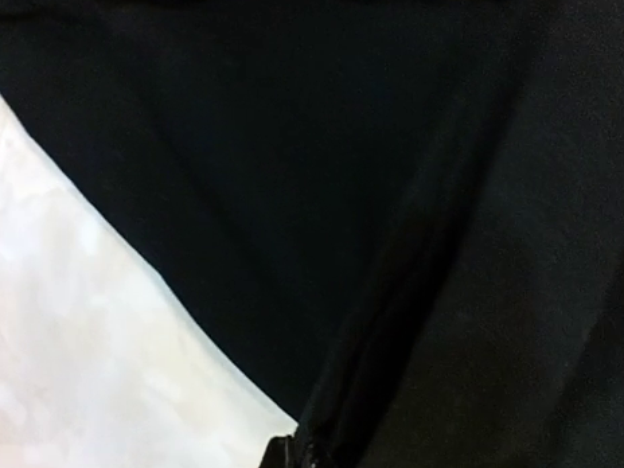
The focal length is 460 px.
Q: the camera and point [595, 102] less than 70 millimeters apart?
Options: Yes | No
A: No
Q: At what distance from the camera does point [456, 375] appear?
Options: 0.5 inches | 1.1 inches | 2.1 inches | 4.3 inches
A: 4.3 inches
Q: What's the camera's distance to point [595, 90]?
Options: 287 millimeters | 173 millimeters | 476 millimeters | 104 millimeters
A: 104 millimeters
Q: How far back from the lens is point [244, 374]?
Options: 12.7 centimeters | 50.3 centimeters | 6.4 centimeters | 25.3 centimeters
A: 12.7 centimeters
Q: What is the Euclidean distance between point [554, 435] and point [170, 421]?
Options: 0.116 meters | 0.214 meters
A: 0.116 meters
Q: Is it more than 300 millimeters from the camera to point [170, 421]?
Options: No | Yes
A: No
